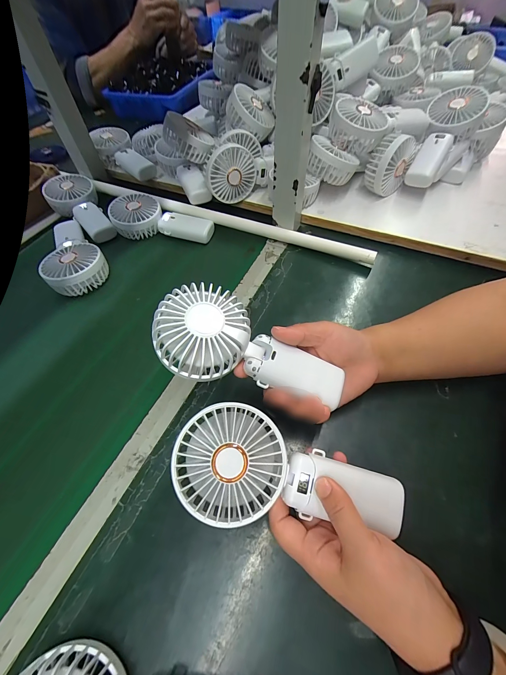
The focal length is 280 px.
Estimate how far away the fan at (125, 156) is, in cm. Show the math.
Edges: (99, 127), (144, 182)
Real size ≈ 14.5 cm
Apparent size = sqrt((144 - 99)^2 + (182 - 127)^2) = 71 px
Distance from the camera = focal length * real size / apparent size = 280 * 14.5 / 71 = 57.2 cm
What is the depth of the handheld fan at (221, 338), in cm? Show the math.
Edges: (151, 330), (343, 371)
Real size ≈ 18.3 cm
Apparent size = sqrt((343 - 151)^2 + (371 - 330)^2) = 196 px
Distance from the camera = focal length * real size / apparent size = 280 * 18.3 / 196 = 26.1 cm
